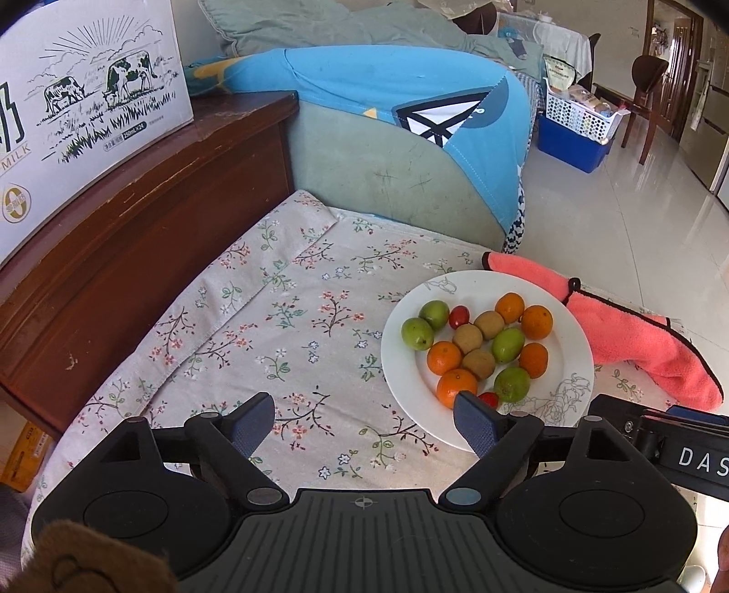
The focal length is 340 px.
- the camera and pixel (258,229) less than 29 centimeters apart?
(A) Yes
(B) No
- B
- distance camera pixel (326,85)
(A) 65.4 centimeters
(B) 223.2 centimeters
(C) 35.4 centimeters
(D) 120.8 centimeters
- C
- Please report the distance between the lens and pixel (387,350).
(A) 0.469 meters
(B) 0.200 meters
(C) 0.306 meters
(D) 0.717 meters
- C
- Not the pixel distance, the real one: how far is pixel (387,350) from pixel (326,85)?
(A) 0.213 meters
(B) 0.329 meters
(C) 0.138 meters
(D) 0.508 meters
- B
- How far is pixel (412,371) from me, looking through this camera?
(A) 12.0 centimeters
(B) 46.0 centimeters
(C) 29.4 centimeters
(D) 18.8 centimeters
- C
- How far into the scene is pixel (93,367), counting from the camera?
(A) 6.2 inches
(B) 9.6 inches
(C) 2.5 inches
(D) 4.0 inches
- B
